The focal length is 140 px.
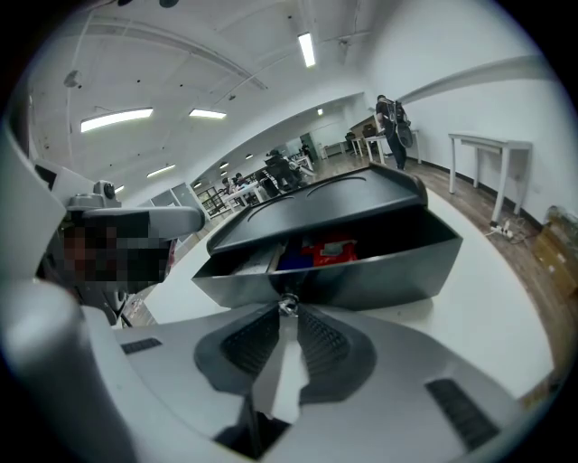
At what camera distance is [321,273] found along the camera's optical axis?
10.3 centimetres

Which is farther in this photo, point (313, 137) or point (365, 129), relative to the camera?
point (313, 137)

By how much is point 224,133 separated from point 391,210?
17.058ft

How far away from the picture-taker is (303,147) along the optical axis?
4.672 m

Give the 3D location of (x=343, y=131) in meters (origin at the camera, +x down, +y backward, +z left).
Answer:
(-4.038, -4.402, -2.093)

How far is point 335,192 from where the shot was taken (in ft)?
0.532

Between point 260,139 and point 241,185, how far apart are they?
2.556 m

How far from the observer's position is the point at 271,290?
0.393ft

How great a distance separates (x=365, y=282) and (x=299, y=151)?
563.6 cm

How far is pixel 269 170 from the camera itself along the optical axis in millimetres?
2444

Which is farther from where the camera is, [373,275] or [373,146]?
[373,146]

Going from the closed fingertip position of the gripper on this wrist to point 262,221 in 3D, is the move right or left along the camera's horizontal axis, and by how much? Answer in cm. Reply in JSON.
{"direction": "left", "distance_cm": 2.9}

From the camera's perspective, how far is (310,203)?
0.533 ft

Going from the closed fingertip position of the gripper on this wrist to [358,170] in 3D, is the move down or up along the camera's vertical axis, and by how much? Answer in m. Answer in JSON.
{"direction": "up", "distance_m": 0.155}

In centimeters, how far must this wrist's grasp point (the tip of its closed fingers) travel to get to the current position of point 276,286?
1.3

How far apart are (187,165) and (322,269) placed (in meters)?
6.128

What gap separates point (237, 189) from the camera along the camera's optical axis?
270.7 cm

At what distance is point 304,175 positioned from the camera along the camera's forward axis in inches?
110.78

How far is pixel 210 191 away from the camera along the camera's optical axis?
468.3cm

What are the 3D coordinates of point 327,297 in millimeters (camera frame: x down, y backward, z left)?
(56, -114, -33)

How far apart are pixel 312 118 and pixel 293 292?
5.923 meters

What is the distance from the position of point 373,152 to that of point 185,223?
5.215 metres

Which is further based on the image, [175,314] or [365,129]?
[365,129]

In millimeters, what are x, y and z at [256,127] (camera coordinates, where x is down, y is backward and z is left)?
(-3289, -3518, 1048)

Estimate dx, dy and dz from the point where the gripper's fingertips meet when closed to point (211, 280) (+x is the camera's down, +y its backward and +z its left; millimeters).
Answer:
(-4, -25, 77)

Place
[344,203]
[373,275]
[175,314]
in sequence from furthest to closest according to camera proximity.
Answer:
1. [175,314]
2. [344,203]
3. [373,275]

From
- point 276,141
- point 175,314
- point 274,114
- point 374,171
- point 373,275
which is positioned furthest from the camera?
point 276,141
